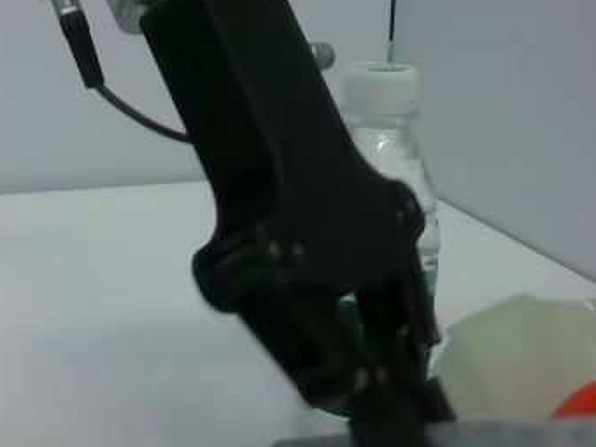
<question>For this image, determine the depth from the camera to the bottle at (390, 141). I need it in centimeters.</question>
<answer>44.5 cm</answer>
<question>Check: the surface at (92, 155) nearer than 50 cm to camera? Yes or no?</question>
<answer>No</answer>
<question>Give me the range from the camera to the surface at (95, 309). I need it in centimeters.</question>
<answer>64.2 cm</answer>
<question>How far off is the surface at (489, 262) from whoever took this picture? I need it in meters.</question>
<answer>0.758 m</answer>
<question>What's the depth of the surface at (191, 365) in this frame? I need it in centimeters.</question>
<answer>57.5 cm</answer>
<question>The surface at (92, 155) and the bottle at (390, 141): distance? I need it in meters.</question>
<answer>0.498 m</answer>
